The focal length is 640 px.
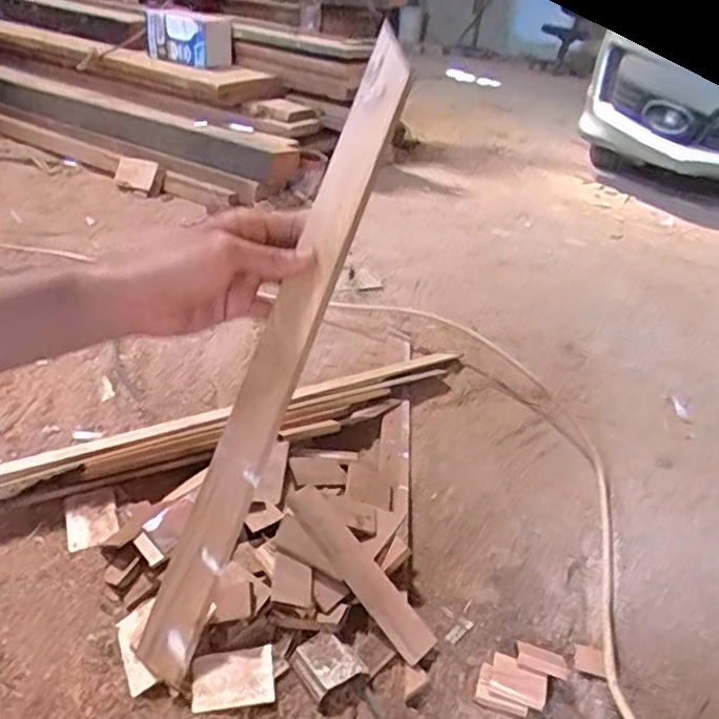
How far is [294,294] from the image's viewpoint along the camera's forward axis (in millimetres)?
443

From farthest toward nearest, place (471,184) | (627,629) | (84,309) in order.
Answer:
(471,184) → (627,629) → (84,309)

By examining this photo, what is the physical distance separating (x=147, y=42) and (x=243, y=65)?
333 mm

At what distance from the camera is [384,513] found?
680 millimetres

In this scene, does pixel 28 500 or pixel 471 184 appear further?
pixel 471 184

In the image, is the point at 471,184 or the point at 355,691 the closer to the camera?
the point at 355,691

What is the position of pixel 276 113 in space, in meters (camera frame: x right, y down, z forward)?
(-0.236, -0.706, 1.830)

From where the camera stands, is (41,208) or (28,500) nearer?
(28,500)

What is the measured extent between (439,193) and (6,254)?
1234 millimetres

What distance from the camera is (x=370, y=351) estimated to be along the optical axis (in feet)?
3.411

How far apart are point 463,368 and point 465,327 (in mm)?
69

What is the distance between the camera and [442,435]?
0.843m

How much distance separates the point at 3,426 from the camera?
792 mm

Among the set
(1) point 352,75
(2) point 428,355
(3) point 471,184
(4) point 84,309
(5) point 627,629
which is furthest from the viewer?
(3) point 471,184

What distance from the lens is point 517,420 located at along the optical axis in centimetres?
86.6

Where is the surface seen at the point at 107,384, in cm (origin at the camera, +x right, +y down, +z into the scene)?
(-35.1, 3.4, 89.2)

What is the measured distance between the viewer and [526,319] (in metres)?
1.175

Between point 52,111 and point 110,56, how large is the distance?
0.848 ft

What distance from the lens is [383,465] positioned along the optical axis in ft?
2.580

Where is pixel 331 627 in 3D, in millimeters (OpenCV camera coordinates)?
(-25, 245, 585)

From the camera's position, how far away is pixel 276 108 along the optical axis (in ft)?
6.063

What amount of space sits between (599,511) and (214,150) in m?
1.427

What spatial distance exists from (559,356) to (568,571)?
1.471ft
